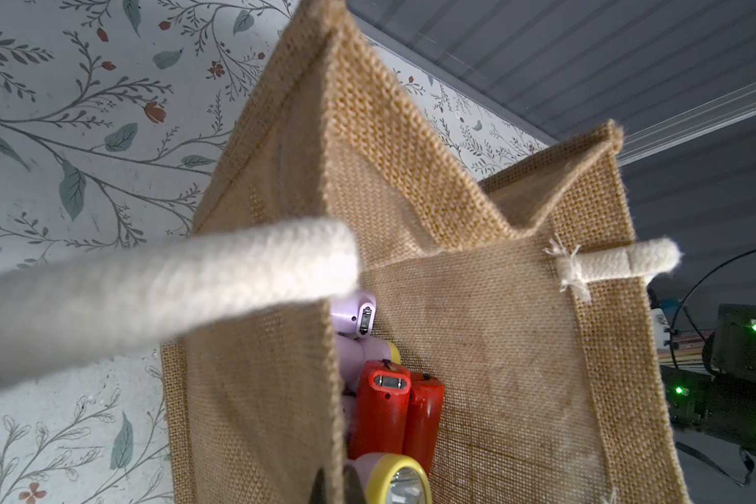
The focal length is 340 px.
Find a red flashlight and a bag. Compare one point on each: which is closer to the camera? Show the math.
Red flashlight: at (380, 408), depth ≈ 24.1 cm
Bag: at (556, 440), depth ≈ 20.5 cm
Comparison: 20.5 < 24.1
Closer: bag
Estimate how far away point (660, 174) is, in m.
0.65
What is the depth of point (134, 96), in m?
0.28
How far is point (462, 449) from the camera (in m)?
0.26
